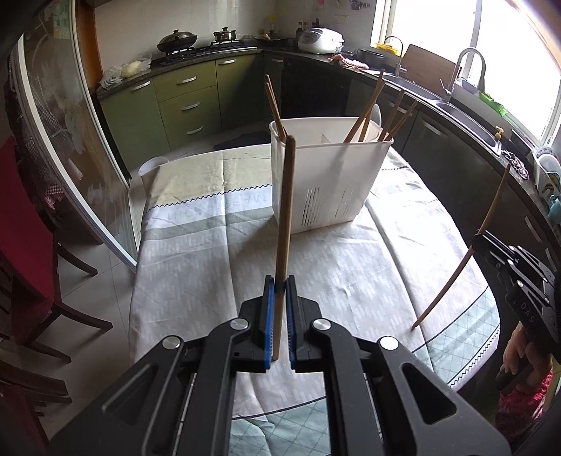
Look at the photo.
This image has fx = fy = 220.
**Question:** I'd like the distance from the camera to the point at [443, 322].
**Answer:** The depth is 23.9 centimetres.

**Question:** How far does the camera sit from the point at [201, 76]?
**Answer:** Close to 120.2 centimetres.

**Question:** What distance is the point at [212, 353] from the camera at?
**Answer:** Depth: 6.2 centimetres.

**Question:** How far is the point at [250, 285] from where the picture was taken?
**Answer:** Maybe 27.9 centimetres.

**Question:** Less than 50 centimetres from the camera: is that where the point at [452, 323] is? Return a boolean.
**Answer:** True

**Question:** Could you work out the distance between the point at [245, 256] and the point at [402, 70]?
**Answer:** My estimate is 149.3 centimetres.

